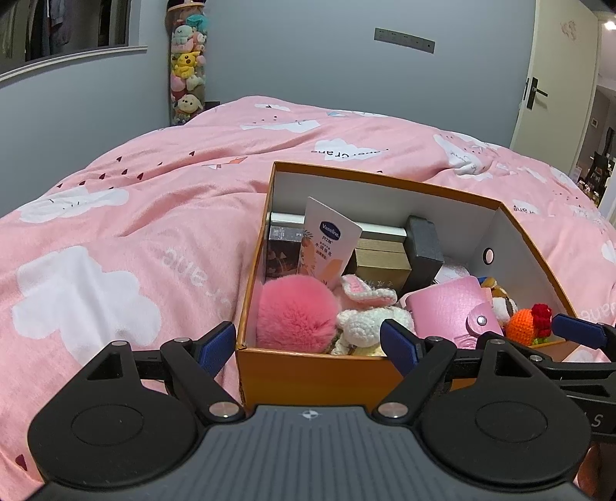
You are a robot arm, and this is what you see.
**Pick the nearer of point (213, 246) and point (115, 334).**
point (115, 334)

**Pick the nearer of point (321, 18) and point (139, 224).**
point (139, 224)

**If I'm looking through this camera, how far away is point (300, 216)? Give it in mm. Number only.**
325

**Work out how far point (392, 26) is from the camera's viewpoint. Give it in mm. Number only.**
1419

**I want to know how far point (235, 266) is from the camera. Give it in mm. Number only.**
270

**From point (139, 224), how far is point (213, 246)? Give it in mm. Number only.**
122

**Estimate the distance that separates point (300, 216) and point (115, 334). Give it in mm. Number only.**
229

